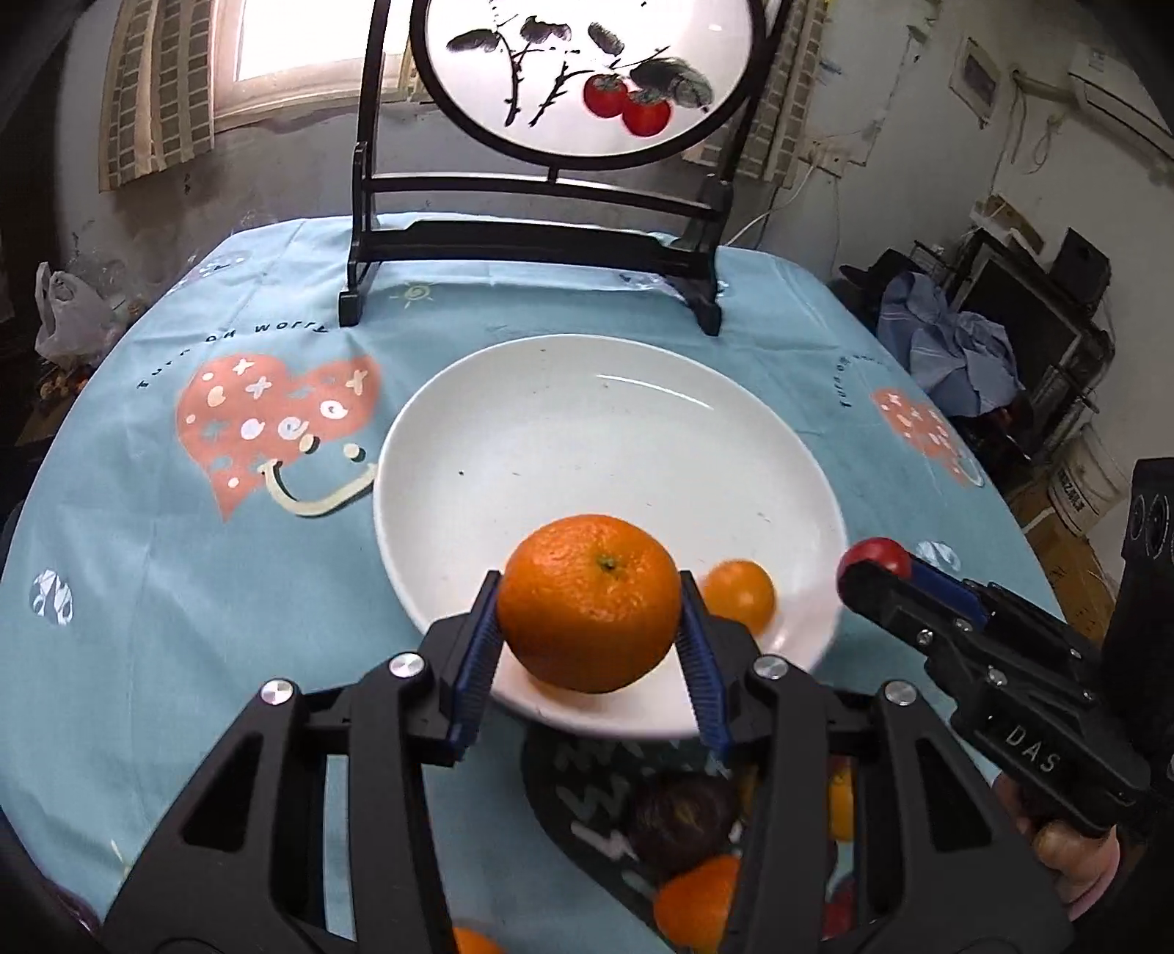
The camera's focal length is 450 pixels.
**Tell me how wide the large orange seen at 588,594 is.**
Just about 4.3 cm.

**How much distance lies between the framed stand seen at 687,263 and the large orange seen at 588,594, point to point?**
About 43.8 cm, straight-line.

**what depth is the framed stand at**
44.2 cm.

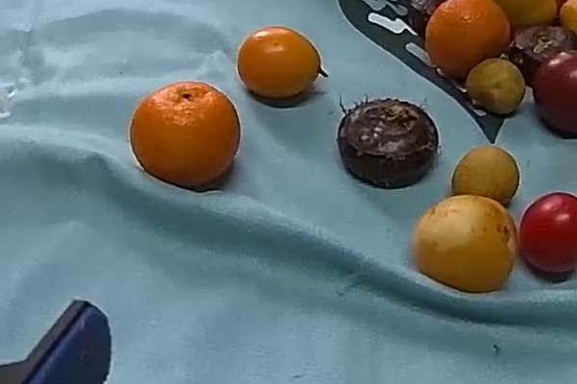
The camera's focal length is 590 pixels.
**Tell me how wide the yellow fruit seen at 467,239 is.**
Just about 3.7 cm.

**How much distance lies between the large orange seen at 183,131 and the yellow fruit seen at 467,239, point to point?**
About 11.4 cm, straight-line.

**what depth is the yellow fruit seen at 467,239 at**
19.2 cm.

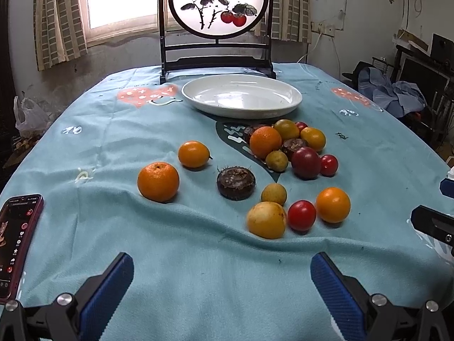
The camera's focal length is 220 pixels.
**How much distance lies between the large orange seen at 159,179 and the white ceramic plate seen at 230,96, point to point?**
About 33.2 cm, straight-line.

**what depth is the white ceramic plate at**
46.5 cm.

